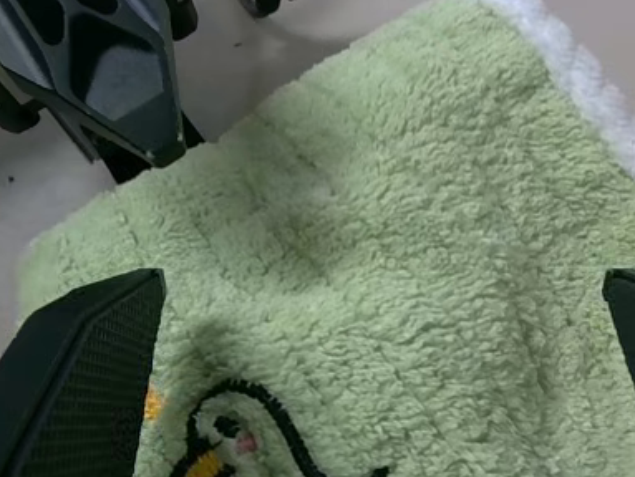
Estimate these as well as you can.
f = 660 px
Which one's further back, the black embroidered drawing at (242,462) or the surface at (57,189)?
the surface at (57,189)
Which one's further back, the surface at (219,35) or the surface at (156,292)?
the surface at (219,35)
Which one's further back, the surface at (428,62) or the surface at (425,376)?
the surface at (428,62)
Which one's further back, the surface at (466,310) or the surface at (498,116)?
the surface at (498,116)
